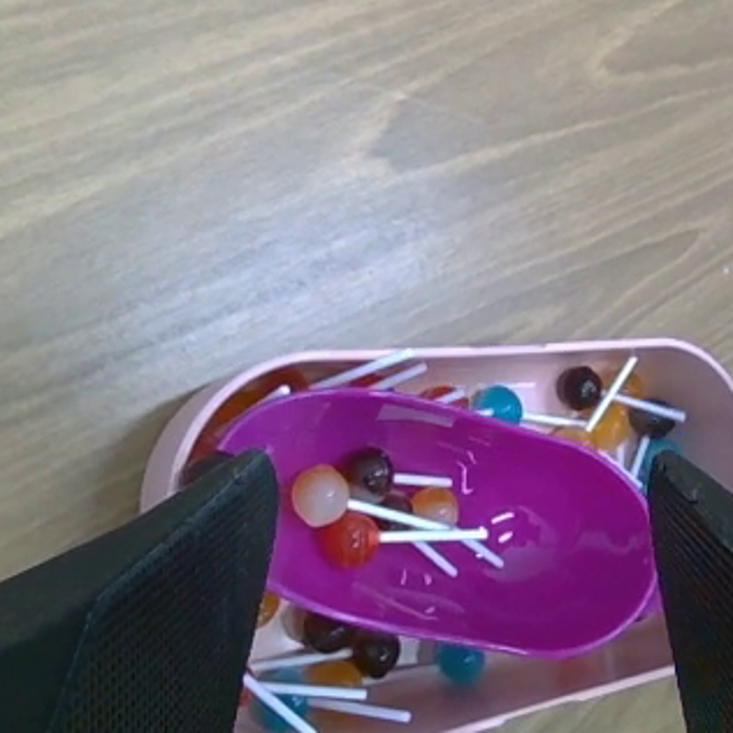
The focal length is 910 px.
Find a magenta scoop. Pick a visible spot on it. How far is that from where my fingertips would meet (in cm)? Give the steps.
Where the fingertips would meet: at (456, 469), depth ≈ 14.9 cm
Magenta scoop: at (564, 516), depth ≈ 25.1 cm
Ahead = object depth - fingertip depth = 25.1 - 14.9 = 10.2 cm
Right of the fingertips ≈ 2.6 cm
Down from the fingertips ≈ 2.6 cm
Distance = √(ahead² + right² + down²) = √(10.2² + 2.6² + 2.6²) = 10.8 cm
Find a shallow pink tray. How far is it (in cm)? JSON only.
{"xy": [678, 372], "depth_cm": 30.7}
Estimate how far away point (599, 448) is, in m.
0.31
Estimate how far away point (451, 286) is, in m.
0.30
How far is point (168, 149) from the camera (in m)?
0.25
